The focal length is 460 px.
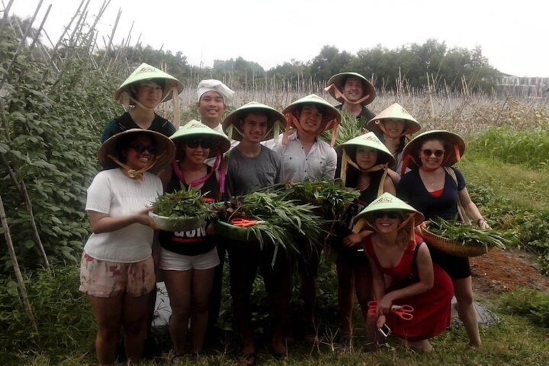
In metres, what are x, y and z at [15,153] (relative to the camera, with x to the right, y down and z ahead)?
(-1.91, -0.22, 3.38)

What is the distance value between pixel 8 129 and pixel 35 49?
3.23 metres

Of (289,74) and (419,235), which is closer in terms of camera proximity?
(419,235)

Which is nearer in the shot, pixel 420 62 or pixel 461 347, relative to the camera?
pixel 461 347

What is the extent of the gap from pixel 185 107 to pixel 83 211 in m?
7.32

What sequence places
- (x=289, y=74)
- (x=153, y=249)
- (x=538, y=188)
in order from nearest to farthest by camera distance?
(x=153, y=249) → (x=538, y=188) → (x=289, y=74)

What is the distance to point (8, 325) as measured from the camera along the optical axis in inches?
135

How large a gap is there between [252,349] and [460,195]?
6.14ft

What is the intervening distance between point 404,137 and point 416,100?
993cm

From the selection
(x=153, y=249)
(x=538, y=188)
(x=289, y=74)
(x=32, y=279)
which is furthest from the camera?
(x=289, y=74)

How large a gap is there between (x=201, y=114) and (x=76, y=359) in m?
2.05

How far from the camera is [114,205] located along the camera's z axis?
9.01 feet

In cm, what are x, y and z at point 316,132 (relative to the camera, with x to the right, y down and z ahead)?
(32, -38, 345)

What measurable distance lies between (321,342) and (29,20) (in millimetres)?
3696

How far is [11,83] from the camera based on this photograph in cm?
377

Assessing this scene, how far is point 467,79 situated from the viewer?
1085 inches

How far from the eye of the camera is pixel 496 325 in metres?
3.99

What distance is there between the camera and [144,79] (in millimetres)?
3016

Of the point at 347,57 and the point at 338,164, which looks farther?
the point at 347,57

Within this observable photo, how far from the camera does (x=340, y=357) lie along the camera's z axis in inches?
109

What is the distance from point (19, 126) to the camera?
374cm

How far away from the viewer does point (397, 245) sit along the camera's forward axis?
120 inches

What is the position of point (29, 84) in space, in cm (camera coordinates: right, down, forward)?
(-203, -82, 380)
